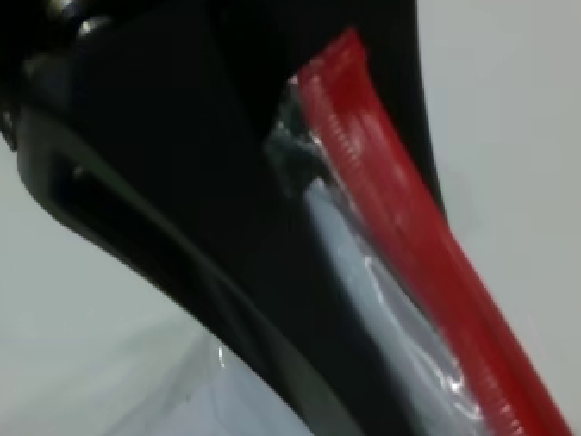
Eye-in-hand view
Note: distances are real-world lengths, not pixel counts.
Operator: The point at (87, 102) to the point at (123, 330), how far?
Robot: roughly 11.7 in
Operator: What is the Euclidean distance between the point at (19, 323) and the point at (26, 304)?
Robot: Around 0.4 in.
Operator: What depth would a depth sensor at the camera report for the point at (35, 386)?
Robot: Approximately 16.3 in.
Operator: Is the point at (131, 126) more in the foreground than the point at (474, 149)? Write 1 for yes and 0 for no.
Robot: 1
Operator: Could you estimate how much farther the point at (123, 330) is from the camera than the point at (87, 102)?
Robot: 11.3 in farther.
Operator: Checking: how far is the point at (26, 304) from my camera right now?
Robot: Roughly 18.0 in.
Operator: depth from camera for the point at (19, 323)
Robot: Approximately 17.7 in.
